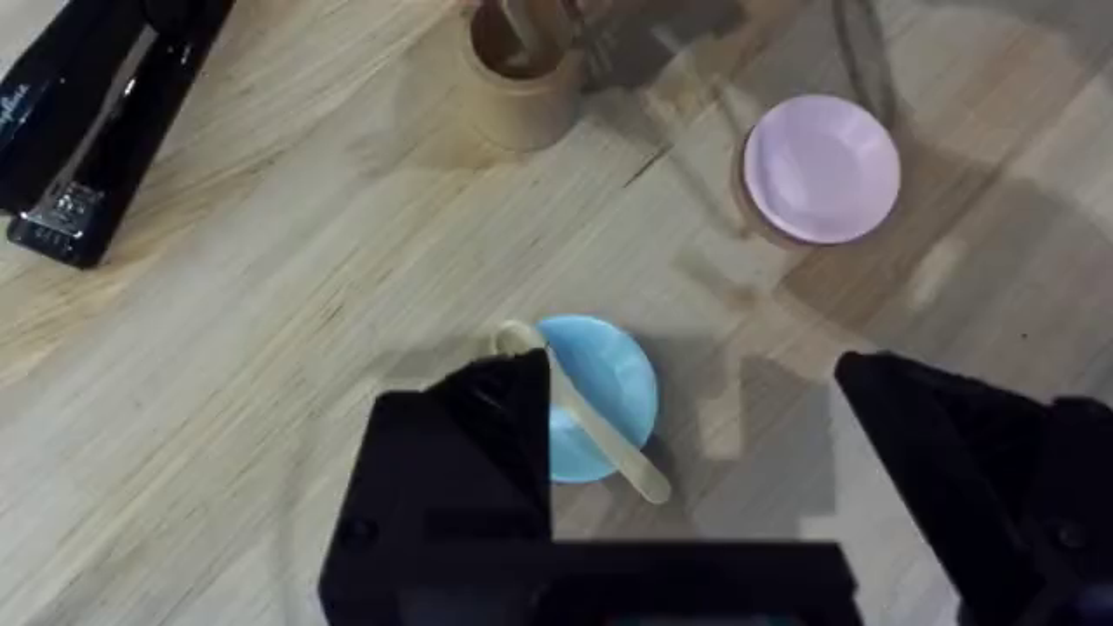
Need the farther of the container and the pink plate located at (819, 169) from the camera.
the pink plate
